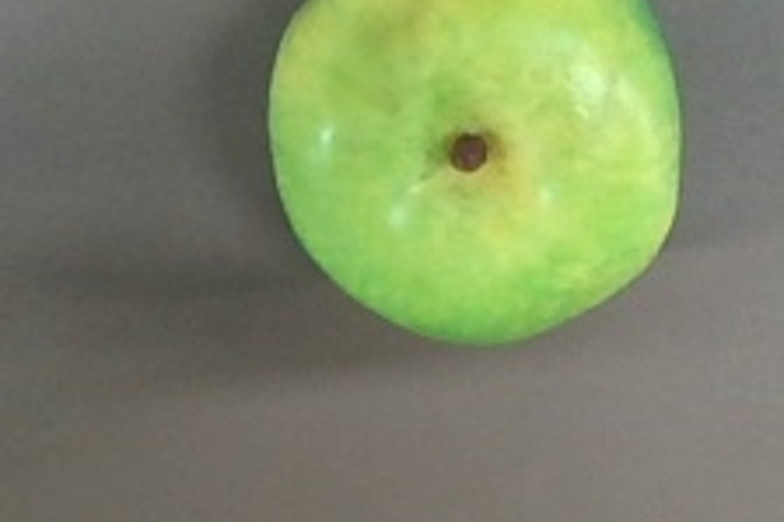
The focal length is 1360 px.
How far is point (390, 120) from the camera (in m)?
0.24
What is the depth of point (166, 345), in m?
0.32
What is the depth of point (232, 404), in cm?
32.2
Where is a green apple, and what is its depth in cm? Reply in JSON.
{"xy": [474, 96], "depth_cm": 23.5}
